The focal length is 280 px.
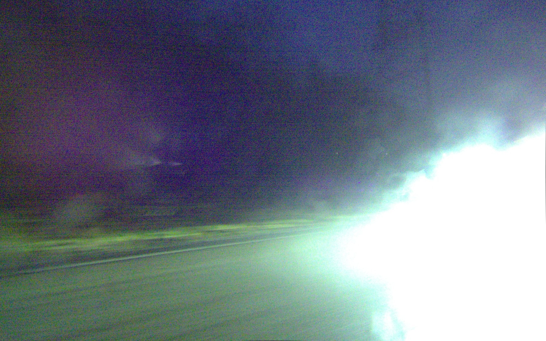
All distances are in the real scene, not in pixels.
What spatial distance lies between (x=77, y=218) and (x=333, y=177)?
38.8 ft

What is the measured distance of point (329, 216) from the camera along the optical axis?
31.5 ft

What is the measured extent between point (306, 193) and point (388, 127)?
981 centimetres

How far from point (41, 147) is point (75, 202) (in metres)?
3.32

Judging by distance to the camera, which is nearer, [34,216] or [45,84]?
[34,216]

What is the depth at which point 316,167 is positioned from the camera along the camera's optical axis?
1593 centimetres

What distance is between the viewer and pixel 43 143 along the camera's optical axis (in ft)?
32.6

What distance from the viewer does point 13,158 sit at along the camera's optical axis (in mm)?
8438

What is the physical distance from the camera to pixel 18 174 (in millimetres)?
8477

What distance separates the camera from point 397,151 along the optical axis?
1902 cm

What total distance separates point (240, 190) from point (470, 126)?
161 ft

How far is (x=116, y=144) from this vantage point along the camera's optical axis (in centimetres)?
1172

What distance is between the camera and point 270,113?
484 inches

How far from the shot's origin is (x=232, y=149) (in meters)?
14.3

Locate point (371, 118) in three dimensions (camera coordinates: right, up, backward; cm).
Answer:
(618, 335, -1789)

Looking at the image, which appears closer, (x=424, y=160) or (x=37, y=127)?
(x=37, y=127)

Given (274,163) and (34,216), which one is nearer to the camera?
(34,216)

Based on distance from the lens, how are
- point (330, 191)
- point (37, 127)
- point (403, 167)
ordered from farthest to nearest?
1. point (403, 167)
2. point (330, 191)
3. point (37, 127)

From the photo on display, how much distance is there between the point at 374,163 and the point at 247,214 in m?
11.4

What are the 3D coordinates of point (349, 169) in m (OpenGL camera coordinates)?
(4.58, 0.19, -17.16)

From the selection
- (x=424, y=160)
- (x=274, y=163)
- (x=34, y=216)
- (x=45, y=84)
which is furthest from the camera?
(x=424, y=160)

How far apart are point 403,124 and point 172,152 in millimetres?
14838

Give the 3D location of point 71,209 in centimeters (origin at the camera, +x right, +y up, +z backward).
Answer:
(-561, -99, -772)
